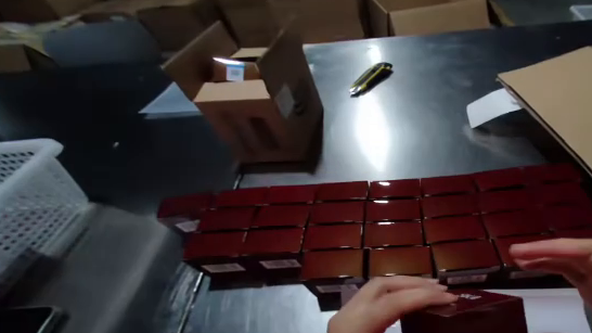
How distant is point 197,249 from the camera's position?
1.331 feet

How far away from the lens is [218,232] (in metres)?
0.42

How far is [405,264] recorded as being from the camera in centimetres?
30.2

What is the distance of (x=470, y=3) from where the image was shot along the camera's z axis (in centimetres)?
174.9

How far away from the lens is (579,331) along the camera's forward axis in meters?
0.23

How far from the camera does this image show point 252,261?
378 mm

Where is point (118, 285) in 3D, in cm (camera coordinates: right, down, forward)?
(-27.0, 24.8, 59.8)

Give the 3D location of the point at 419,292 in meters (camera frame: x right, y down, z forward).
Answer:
(0.070, 0.100, 0.184)

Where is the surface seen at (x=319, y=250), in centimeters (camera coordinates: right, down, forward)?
(2.0, 11.3, 35.0)

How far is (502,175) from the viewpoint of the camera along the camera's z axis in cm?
37.1

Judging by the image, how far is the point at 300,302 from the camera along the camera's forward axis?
361mm

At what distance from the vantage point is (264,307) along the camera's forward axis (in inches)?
14.61

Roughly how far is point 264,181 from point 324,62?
522 mm
